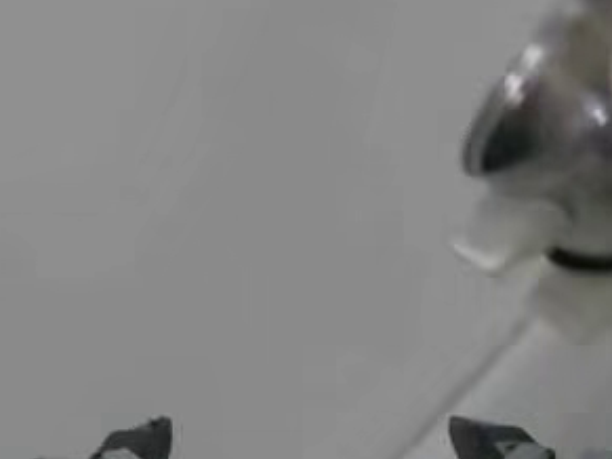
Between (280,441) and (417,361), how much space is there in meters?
0.164

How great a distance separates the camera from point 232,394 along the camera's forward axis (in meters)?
0.699

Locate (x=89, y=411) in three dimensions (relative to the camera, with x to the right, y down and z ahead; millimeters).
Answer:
(-225, 188, 697)

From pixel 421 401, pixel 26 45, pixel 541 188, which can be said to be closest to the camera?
pixel 541 188

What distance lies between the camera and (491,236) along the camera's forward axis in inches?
14.35

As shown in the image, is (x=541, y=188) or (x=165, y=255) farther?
(x=165, y=255)

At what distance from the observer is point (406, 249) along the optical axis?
0.687m

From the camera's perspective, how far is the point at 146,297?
68.5cm

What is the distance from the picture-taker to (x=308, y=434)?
70.8 cm

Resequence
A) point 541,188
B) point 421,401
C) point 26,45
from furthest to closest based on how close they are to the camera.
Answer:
point 421,401 → point 26,45 → point 541,188

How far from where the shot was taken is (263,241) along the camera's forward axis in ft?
2.234

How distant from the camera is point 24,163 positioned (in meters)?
0.667

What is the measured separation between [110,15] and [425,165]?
33.1 cm

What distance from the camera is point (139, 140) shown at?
667 millimetres

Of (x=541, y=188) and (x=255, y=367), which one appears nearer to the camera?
(x=541, y=188)

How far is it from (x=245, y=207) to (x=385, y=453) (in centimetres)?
29.5

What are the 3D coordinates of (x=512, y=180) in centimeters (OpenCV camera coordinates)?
(9.9, -2.3, 33.9)

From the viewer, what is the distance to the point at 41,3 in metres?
0.650

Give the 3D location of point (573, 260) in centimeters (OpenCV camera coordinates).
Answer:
(14.0, 1.6, 36.8)

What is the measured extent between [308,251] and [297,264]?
0.053ft

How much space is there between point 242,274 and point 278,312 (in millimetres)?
52

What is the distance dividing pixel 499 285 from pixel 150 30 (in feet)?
1.378
